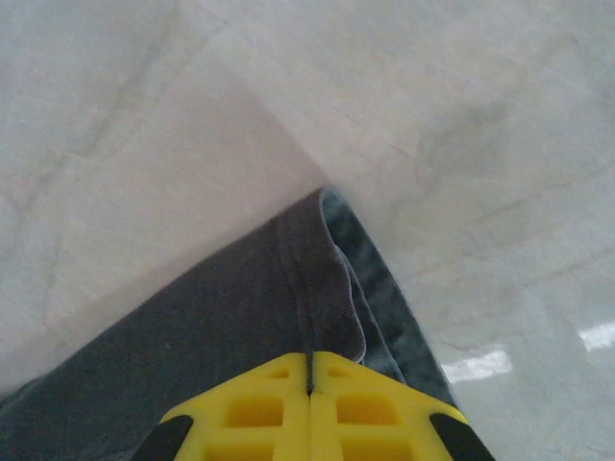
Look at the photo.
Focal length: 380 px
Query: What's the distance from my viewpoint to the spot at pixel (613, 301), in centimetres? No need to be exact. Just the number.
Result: 12
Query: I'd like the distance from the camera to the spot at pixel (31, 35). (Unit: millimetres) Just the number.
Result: 180
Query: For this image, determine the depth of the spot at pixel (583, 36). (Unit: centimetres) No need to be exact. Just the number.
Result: 11
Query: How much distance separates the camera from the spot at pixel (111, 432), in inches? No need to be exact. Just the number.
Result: 8
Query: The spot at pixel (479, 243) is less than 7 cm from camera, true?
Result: no
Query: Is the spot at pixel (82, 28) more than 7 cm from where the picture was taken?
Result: yes
